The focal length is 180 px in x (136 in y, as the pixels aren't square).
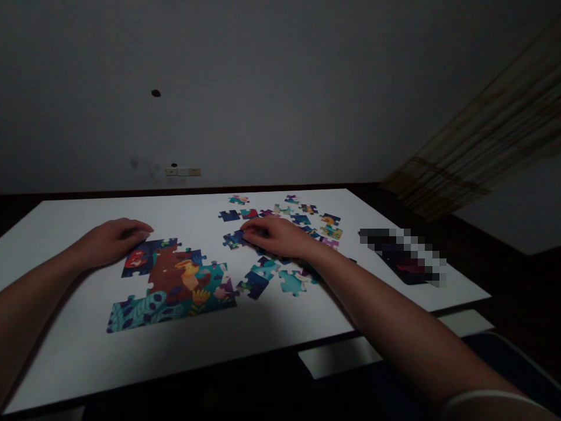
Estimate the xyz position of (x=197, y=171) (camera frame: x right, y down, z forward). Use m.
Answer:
(-0.646, -0.402, 1.301)

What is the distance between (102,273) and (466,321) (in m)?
1.036

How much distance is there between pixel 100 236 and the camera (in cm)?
25.4

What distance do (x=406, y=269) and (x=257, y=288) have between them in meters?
0.306

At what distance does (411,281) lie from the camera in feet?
1.334

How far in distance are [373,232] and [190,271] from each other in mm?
431

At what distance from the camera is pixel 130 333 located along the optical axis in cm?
21.1

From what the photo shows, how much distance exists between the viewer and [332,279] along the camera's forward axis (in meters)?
0.315

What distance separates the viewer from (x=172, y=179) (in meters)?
1.228

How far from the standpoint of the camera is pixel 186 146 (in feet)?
3.979

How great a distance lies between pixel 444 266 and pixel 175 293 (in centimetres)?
51.2

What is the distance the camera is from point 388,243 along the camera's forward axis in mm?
458

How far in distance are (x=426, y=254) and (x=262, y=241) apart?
1.120 ft

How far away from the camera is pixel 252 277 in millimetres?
325

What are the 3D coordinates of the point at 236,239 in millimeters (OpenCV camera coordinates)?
(-97, 82, 377)

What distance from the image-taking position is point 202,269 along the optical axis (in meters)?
0.311

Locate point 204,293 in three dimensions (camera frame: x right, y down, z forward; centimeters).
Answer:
(-12.4, 17.9, 27.8)
